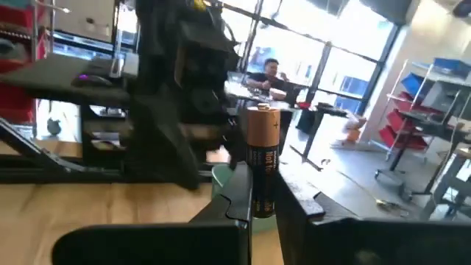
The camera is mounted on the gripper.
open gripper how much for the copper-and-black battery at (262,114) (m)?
0.012 m
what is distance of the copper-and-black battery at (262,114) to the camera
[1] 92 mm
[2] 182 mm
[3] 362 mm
[1]
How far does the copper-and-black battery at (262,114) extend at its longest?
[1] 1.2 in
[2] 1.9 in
[2]
